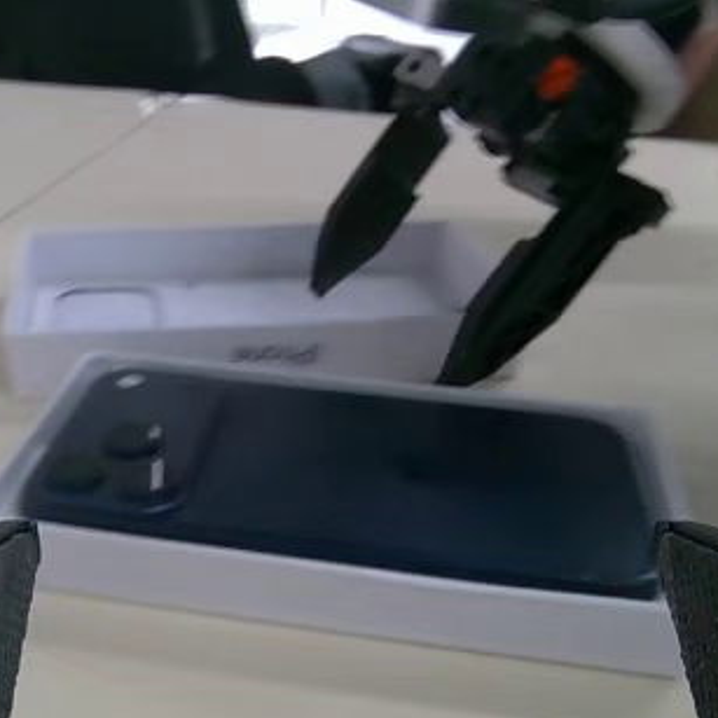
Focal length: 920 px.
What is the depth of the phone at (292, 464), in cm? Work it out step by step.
Real size ≈ 15.7 cm
Endpoints: (55, 433), (656, 512)
Size in the image = √((656 - 55)² + (512 - 433)²) = 606 px
Distance from the camera = focal length · real size / size in the image = 920 · 15.7 / 606 = 23.8 cm
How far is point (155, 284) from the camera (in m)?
0.378
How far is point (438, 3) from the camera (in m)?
0.234
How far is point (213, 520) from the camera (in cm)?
22.1
